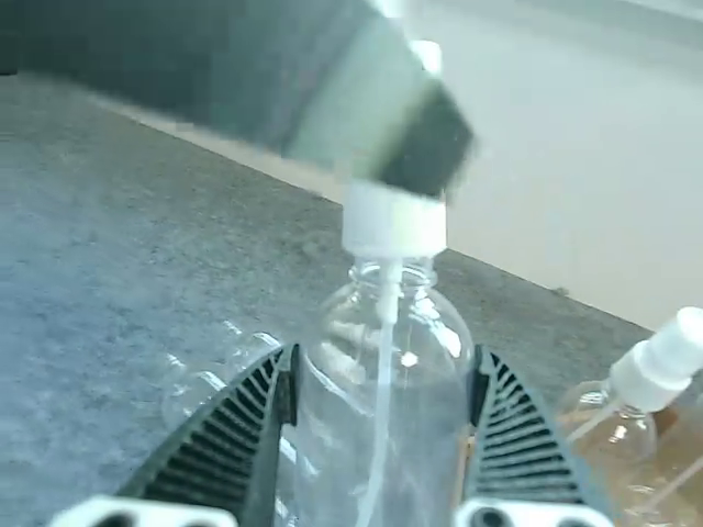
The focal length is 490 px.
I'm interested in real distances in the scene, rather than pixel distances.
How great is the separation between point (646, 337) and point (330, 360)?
0.405 meters

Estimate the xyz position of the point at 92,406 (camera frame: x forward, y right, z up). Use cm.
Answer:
(26.5, -14.5, -7.6)

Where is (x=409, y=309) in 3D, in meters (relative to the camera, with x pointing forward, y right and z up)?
(0.116, 0.011, -0.011)

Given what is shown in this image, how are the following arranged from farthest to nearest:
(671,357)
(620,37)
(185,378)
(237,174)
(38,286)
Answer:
(237,174)
(620,37)
(38,286)
(185,378)
(671,357)

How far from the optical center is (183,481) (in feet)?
0.268

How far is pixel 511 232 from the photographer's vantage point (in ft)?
1.534

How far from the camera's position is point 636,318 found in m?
0.450

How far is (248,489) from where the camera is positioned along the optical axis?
0.274 feet

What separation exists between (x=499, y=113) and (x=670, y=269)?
0.646 feet

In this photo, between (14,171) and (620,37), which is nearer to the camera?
(620,37)

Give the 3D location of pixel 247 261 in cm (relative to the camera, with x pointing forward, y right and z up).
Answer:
(40.7, -9.6, 0.2)

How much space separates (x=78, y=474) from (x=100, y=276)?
16.1 centimetres

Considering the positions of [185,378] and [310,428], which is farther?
[185,378]

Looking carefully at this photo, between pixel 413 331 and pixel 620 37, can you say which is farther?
pixel 620 37

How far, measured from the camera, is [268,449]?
9.7cm

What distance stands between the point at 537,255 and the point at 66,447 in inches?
15.47

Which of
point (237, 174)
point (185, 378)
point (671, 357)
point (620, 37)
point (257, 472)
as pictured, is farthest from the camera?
point (237, 174)

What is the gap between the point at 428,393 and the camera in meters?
0.118

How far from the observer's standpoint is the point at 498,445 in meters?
0.096

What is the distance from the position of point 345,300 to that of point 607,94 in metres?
0.361

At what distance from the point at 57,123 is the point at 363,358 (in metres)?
0.589

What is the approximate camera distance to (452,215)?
0.487 metres

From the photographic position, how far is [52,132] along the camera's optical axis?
0.537 m
